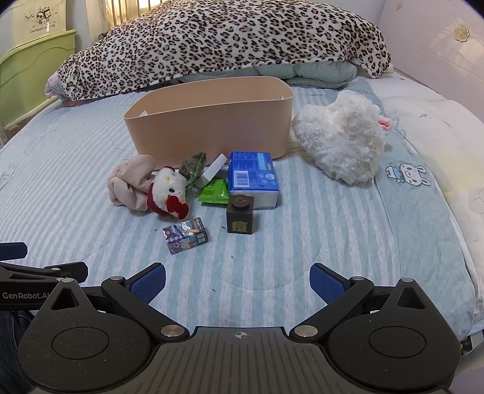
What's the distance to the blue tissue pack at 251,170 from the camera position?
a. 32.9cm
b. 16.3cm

a

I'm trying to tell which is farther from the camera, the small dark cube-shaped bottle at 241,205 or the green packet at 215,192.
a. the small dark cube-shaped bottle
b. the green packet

b

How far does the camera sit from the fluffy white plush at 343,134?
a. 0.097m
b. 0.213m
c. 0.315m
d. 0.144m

c

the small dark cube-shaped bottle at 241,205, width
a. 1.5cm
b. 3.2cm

b

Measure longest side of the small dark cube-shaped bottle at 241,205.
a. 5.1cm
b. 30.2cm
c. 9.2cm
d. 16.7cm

a

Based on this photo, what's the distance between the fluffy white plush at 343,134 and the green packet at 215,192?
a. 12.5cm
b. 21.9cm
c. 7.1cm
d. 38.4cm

b

